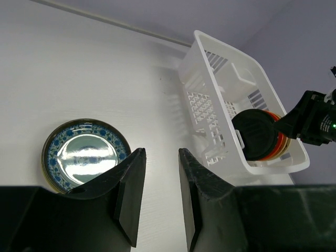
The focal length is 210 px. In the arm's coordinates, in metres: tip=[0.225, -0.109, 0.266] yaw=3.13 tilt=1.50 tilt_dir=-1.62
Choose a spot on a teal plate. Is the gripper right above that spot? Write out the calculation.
Teal plate: pixel (86, 153)
Spot straight below the gripper: (82, 216)
Offset right in the image: about -0.018 m
Offset up in the image: about 0.107 m
Image right, in the arm's axes = (cos(yaw), sin(yaw)) = (cos(3.13), sin(3.13)) = (-1.000, 0.012)
Image up, in the arm's axes = (-sin(yaw), cos(yaw)) = (-0.012, -1.000)
Move = offset right * image right + offset up * image up = -0.018 * (-1.000, 0.012) + 0.107 * (-0.012, -1.000) = (0.017, -0.107) m
New position = tip + move = (0.225, -0.109) + (0.017, -0.107) = (0.242, -0.216) m
Length of the move = sqrt(0.017^2 + (-0.107)^2) = 0.108 m
Lined up (within 0.02 m)? 0.108 >= 0.02, so no
